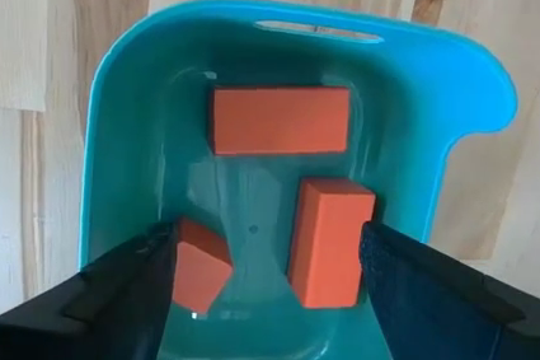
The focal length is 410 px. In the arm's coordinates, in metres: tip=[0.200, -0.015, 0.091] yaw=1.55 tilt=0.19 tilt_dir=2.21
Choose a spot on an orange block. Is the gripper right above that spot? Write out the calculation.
Orange block: pixel (289, 120)
Where the gripper would land: (228, 160)
Error right in the image ~ 0.024 m
Error up in the image ~ 0.023 m
Image right, in the arm's axes = (cos(yaw), sin(yaw)) = (cos(1.55), sin(1.55)) = (0.021, 1.000)
Image up, in the arm's axes = (-sin(yaw), cos(yaw)) = (-1.000, 0.021)
Move = error right * image right + error up * image up = 0.024 * (0.021, 1.000) + 0.023 * (-1.000, 0.021) = (-0.022, 0.024) m
Target = tip + move = (0.200, -0.015) + (-0.022, 0.024) = (0.178, 0.009) m
Length of the move = sqrt((-0.022)**2 + 0.024**2) = 0.033 m
Lined up (within 0.02 m)? 0.033 >= 0.02, so no
